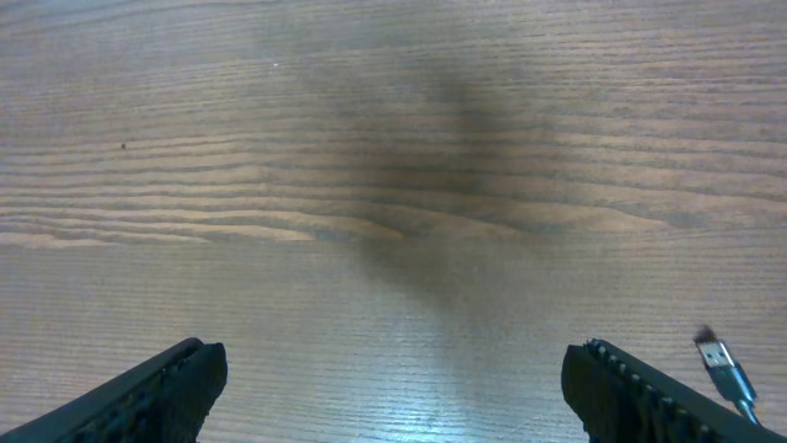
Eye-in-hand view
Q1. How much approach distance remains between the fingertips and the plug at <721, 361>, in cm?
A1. 9.0 cm

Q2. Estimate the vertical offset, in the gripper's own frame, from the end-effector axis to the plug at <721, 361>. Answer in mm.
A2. down: 91 mm

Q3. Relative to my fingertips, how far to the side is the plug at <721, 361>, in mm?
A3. right: 178 mm

